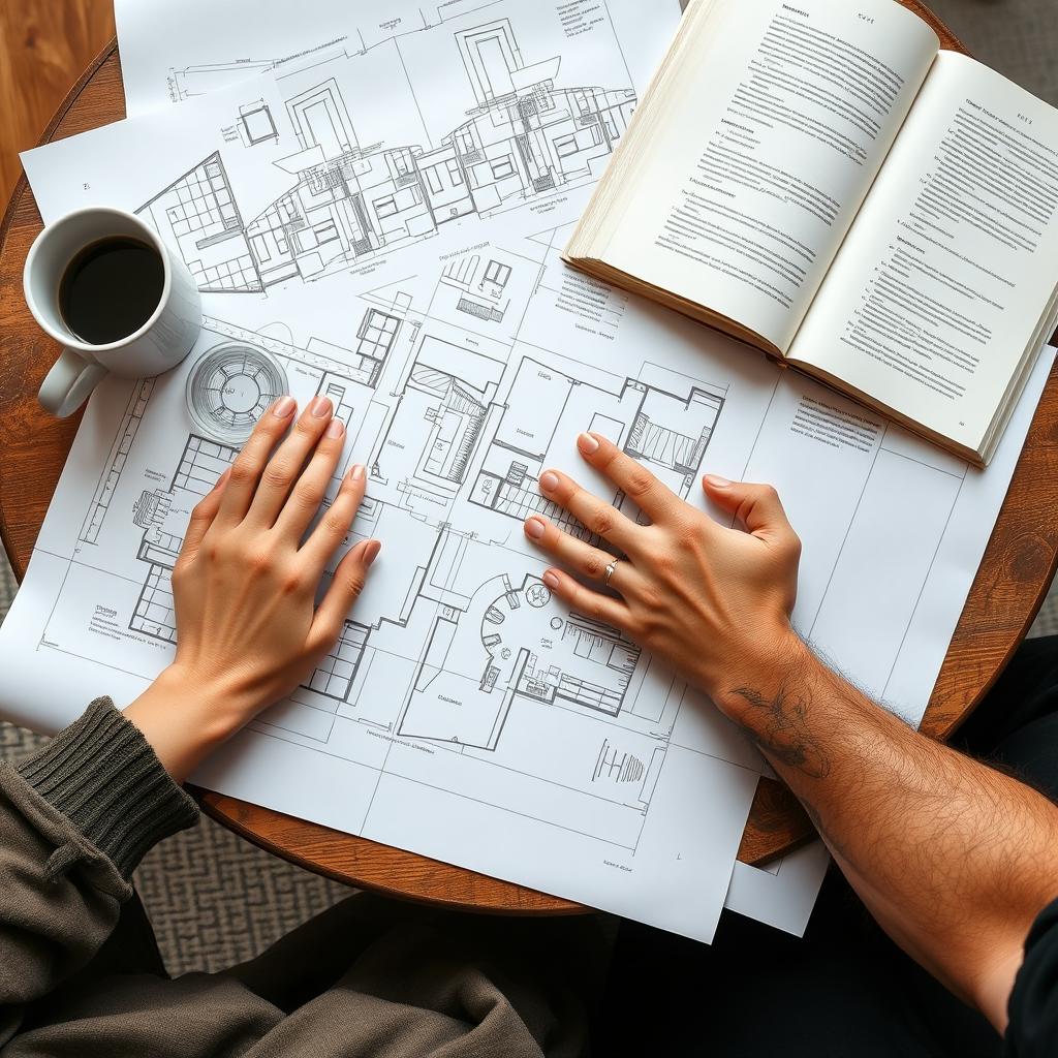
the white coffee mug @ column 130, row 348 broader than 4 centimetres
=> Yes.
